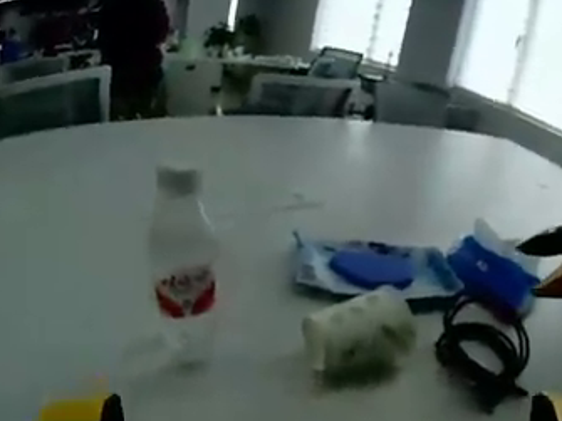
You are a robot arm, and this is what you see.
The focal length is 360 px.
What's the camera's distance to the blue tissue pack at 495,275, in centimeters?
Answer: 41.2 centimeters or so.
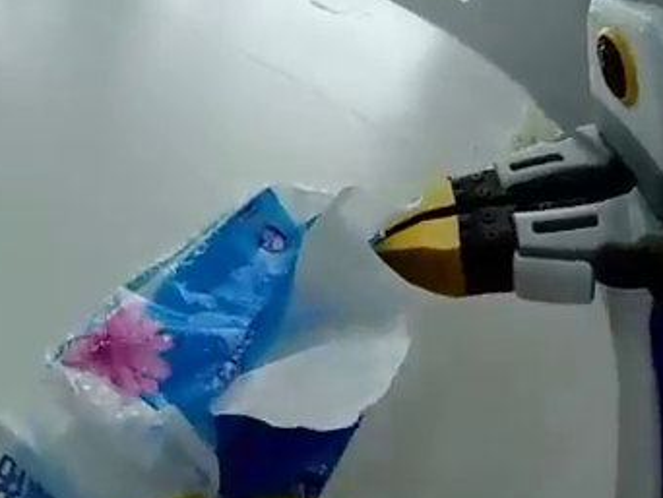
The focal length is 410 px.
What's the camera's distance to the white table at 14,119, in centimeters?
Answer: 23.0 centimeters or so.
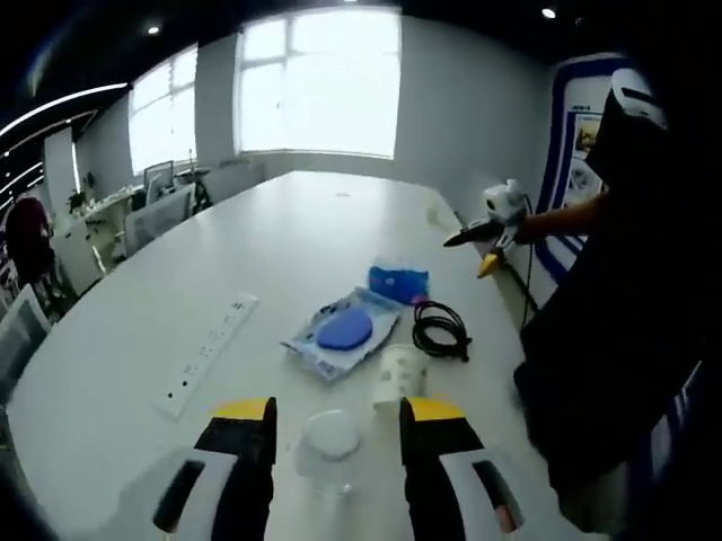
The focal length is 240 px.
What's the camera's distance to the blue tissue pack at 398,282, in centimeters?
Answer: 50.4 centimeters or so.
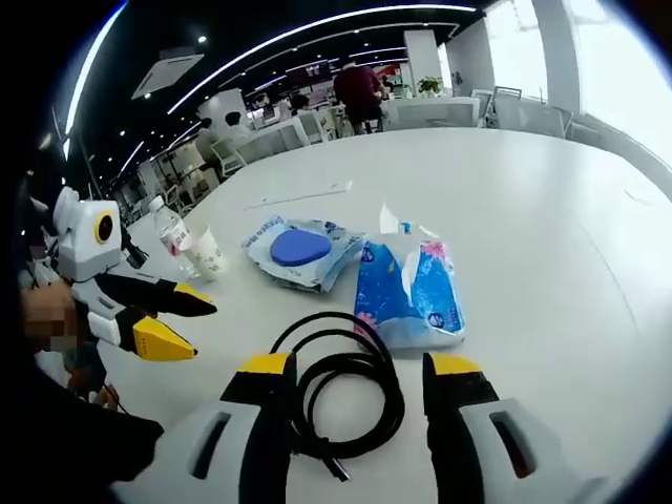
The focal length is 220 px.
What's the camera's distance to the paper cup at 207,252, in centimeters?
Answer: 32.1 centimeters or so.
